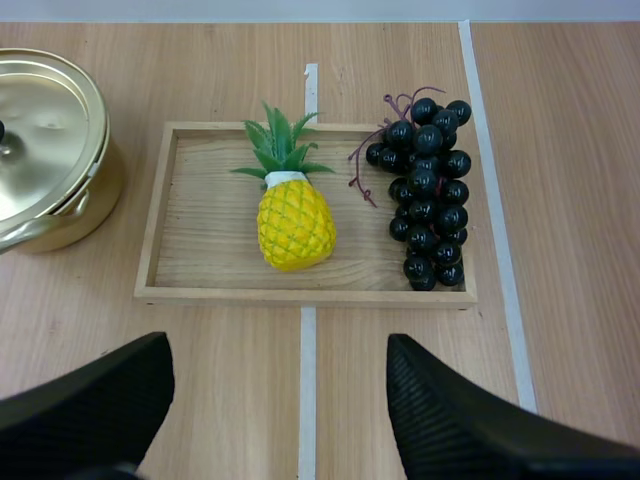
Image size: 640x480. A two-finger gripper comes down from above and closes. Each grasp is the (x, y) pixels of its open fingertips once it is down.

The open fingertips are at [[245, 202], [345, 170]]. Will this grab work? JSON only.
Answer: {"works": true}

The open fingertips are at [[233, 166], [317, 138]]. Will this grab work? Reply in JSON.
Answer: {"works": true}

